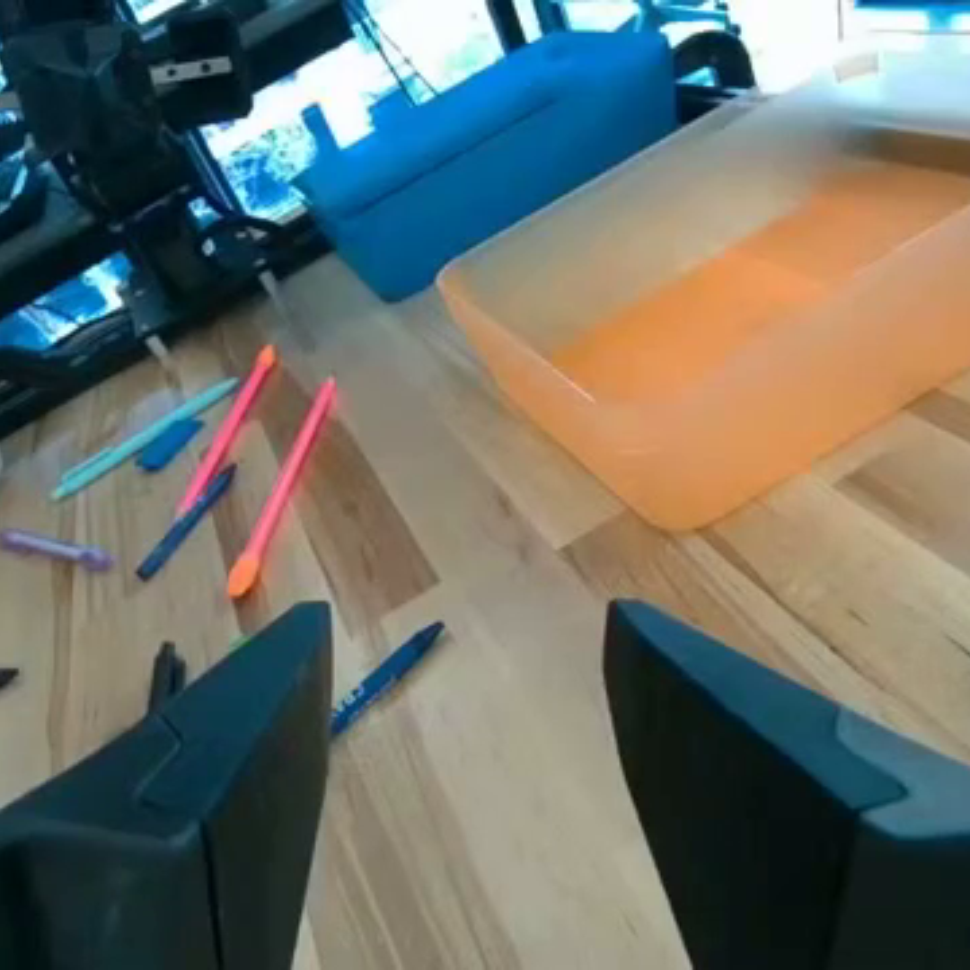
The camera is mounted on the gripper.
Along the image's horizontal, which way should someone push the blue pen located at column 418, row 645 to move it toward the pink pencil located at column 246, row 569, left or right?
left
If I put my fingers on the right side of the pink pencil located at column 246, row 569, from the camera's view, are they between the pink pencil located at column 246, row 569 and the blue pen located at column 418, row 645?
yes
